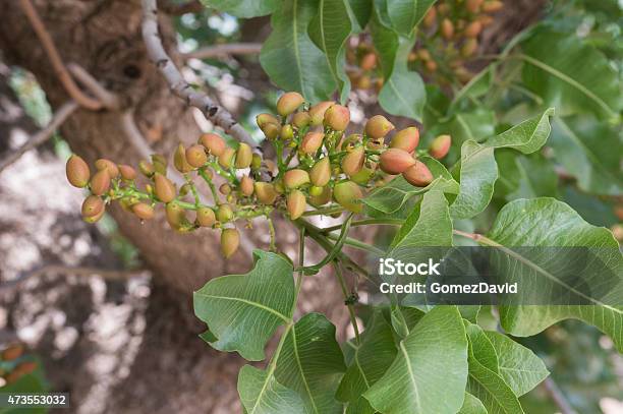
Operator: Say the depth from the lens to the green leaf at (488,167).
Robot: 0.512 m
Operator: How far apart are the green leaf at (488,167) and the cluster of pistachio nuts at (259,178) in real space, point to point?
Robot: 0.125 m
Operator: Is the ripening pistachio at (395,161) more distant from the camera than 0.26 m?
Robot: yes
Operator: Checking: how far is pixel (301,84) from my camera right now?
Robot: 0.592 m
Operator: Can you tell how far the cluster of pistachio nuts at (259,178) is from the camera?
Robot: 0.531 m
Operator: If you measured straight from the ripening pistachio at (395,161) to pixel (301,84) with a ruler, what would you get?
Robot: 0.132 m
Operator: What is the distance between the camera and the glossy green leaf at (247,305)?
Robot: 0.487 m
